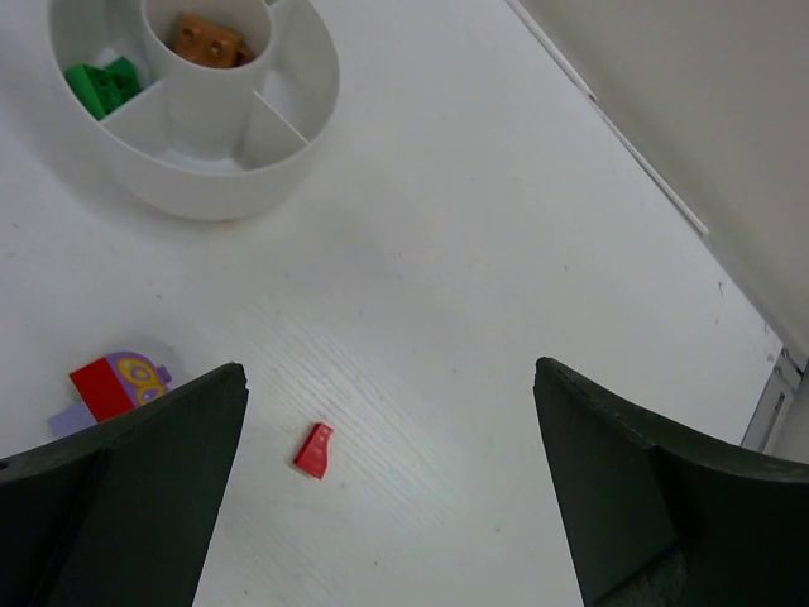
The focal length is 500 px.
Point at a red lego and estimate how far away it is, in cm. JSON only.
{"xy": [312, 455], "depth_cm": 32.4}
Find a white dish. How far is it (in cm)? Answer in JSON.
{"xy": [215, 144], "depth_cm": 31.0}
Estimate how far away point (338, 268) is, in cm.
37.3
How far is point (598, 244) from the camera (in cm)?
48.2
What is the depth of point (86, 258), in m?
0.310
